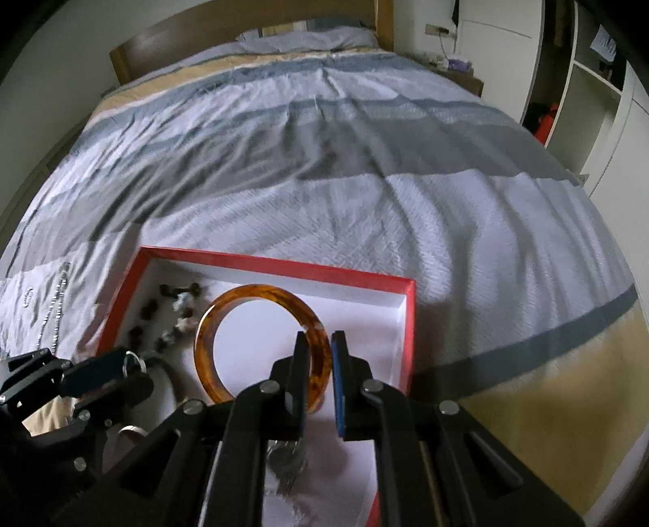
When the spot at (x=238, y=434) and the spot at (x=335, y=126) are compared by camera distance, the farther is the spot at (x=335, y=126).
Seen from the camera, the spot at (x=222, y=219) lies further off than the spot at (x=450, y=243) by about 3.6 centimeters.
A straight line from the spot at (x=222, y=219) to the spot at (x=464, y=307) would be 21.1 centimeters long.
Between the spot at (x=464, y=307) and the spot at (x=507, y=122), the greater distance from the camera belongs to the spot at (x=507, y=122).
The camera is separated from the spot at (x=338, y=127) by 29.1 centimeters.
